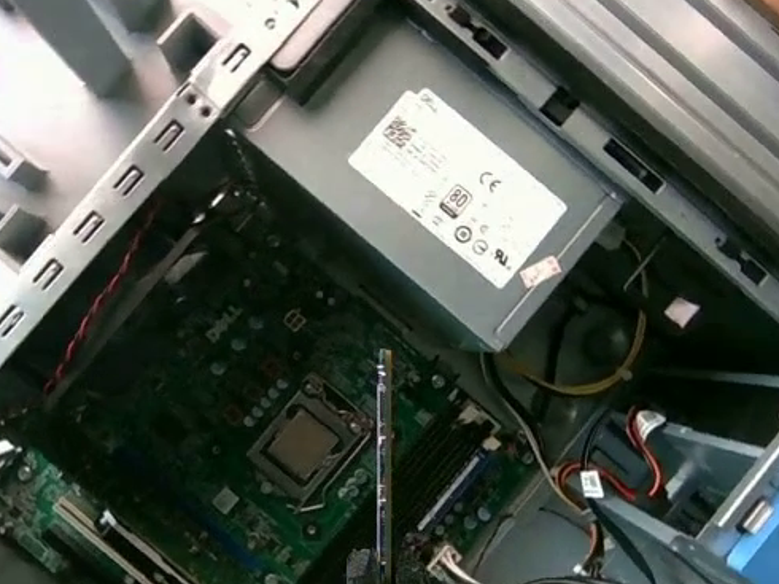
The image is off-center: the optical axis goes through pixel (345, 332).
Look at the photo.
Give the position of the CPU socket in the camera frame (x right, y down, z forward), in inches.
[-0.6, 2.4, 14.8]
